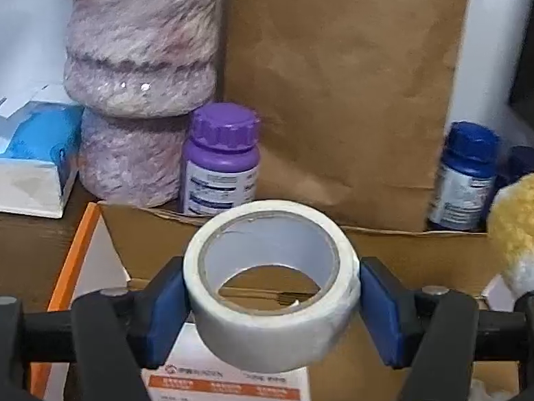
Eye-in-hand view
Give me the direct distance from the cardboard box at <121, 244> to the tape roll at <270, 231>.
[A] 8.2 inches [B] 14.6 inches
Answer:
A
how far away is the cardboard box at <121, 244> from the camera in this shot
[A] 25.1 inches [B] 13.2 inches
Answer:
B
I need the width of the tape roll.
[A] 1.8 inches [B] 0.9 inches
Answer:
A
